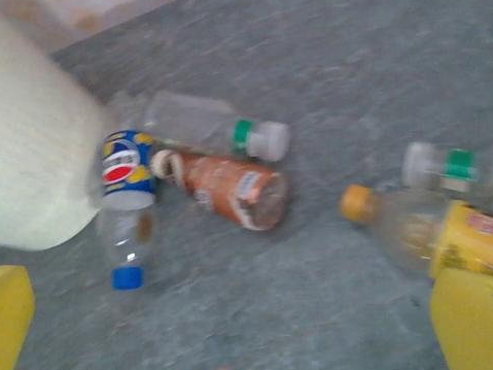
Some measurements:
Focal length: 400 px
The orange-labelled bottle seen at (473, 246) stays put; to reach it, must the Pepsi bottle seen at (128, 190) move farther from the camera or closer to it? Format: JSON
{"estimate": "closer"}
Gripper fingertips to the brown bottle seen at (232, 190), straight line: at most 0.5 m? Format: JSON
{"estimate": true}
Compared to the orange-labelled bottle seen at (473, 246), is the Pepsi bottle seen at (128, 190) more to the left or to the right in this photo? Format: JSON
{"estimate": "left"}
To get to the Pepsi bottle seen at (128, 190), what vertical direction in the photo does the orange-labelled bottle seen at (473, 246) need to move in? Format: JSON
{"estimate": "up"}
